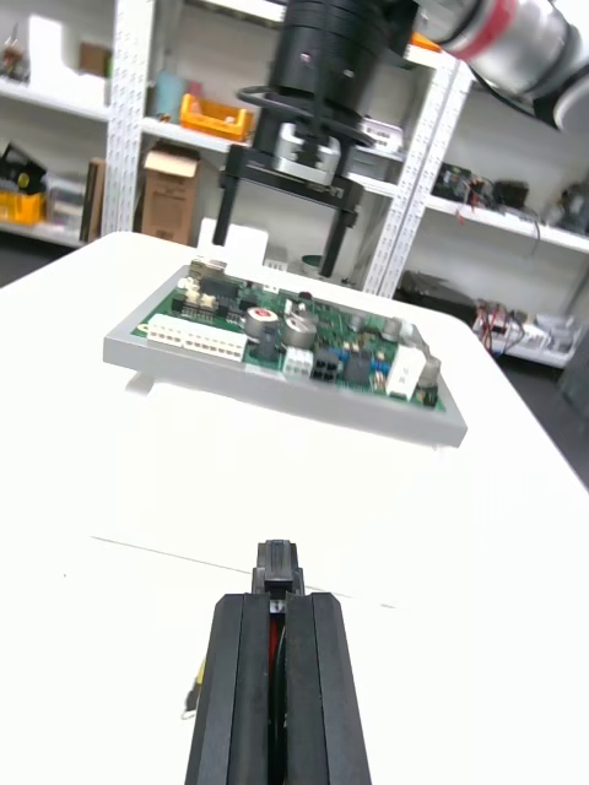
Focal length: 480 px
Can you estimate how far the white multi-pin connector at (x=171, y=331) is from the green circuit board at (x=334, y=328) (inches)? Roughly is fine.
5 inches.

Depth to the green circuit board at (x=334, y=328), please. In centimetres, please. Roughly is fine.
35 centimetres.

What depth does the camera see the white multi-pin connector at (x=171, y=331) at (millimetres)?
260 millimetres.

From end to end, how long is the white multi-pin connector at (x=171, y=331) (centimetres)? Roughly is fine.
5 centimetres.

